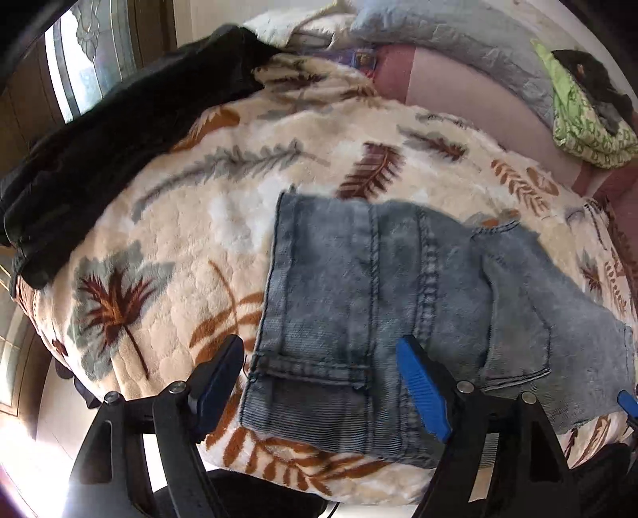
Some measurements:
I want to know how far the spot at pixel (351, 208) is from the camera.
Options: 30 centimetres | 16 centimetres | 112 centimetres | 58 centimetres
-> 16 centimetres
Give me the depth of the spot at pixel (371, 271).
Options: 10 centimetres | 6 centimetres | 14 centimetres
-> 14 centimetres
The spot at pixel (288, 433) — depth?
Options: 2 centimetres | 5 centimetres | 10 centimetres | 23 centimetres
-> 10 centimetres
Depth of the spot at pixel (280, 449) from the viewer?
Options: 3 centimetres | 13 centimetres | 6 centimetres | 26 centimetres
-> 13 centimetres
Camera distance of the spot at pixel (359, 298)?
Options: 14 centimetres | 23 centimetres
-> 14 centimetres
